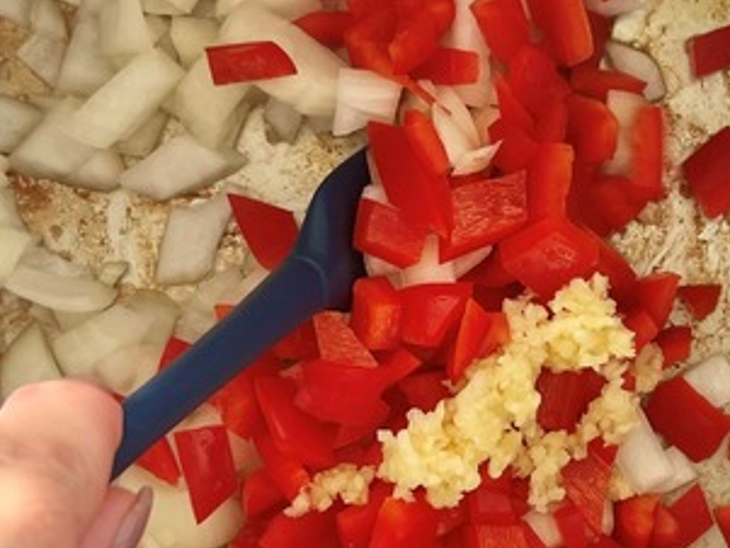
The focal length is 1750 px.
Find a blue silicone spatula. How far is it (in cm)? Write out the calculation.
Location: (258, 314)
Opposite edges: (115, 474), (369, 166)
Span in pixels = sqrt((369 - 115)^2 + (474 - 166)^2) = 399 px
Actual span ≈ 9.5 cm
Depth = focal length * actual span / span in pixels = 1750 * 9.5 / 399 = 41.7 cm
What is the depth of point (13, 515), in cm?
25.9
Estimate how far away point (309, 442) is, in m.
0.431
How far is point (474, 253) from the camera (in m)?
0.436
